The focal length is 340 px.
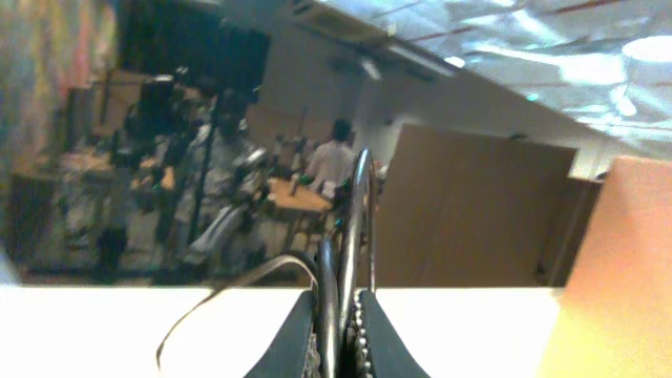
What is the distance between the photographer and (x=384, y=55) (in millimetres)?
588

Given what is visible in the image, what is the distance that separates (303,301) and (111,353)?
1.512 feet

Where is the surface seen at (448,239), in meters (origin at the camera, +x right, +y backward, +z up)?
(0.245, -0.757, -0.112)

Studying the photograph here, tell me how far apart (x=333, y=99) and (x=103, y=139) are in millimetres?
336

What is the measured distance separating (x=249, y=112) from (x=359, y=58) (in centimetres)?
20.6

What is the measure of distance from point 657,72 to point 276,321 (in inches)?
135.33

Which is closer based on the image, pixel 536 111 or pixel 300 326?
pixel 300 326

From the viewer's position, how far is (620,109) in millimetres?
2820

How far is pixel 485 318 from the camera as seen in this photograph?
2.468 feet

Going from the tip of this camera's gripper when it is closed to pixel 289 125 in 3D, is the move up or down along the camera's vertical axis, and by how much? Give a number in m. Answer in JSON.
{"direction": "up", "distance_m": 0.136}

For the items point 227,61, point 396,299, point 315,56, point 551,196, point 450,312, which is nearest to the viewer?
point 227,61

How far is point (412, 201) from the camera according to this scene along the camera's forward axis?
0.69m

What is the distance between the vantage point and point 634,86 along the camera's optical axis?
8.860 feet

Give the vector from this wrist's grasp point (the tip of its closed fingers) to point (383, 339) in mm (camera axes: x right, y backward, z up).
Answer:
(10, 29, 4)

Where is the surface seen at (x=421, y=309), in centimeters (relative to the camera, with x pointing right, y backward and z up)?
(16.0, -65.4, -23.0)

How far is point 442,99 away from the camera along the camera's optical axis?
663 mm

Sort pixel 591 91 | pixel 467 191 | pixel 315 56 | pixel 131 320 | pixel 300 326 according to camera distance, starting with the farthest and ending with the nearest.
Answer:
pixel 591 91 → pixel 467 191 → pixel 315 56 → pixel 131 320 → pixel 300 326

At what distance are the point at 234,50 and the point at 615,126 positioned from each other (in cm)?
344.3

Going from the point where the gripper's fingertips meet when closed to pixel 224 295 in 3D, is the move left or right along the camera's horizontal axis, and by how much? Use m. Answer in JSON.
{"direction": "left", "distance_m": 0.163}

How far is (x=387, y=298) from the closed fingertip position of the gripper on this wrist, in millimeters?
581

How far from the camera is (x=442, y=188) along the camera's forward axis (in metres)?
0.72

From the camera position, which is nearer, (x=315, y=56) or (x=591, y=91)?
(x=315, y=56)

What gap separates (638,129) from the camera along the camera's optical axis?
9.143 feet

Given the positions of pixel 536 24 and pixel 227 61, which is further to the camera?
pixel 536 24

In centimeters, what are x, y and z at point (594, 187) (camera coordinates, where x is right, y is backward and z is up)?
(65.5, -86.2, 0.5)

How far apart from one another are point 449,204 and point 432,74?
275 mm

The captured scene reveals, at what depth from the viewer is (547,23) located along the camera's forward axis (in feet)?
8.57
